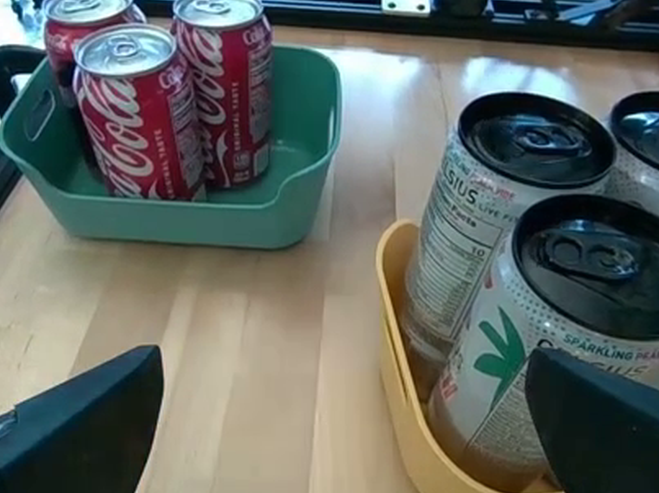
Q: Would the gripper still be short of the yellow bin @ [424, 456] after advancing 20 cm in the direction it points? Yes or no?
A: no
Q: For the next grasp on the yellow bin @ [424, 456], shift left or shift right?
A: right
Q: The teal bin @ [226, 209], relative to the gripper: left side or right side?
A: left
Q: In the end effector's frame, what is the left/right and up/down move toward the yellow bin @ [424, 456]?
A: 50 mm right, 90 mm down
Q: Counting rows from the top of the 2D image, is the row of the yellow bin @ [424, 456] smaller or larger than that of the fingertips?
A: larger
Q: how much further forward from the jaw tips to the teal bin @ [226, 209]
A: 222 mm
